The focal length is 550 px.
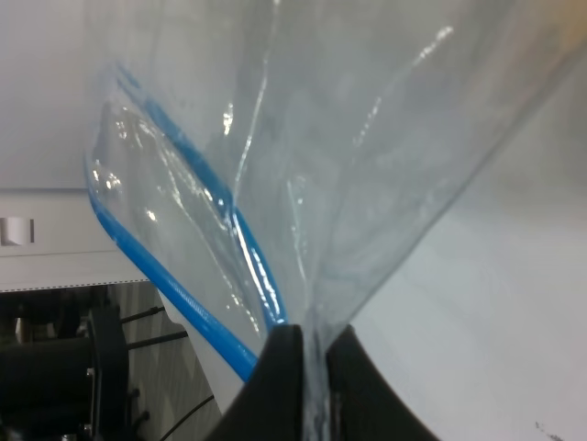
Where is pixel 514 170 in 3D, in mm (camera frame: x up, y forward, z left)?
(18, 184, -74)

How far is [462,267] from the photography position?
206 mm

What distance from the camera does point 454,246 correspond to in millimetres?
210

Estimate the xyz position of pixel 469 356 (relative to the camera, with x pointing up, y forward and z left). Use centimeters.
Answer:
(-4.8, 20.3, -6.5)

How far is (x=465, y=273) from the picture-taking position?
0.204 meters

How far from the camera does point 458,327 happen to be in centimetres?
20.8

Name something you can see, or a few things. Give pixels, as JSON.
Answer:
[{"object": "blue zipper strip", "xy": [175, 286]}]

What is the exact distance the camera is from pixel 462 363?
0.206m

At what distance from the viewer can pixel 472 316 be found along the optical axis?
0.201m

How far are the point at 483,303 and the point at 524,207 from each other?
38 mm

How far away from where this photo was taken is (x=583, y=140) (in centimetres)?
16.1

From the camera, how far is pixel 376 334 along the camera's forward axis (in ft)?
0.837

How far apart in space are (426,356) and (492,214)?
2.61 inches
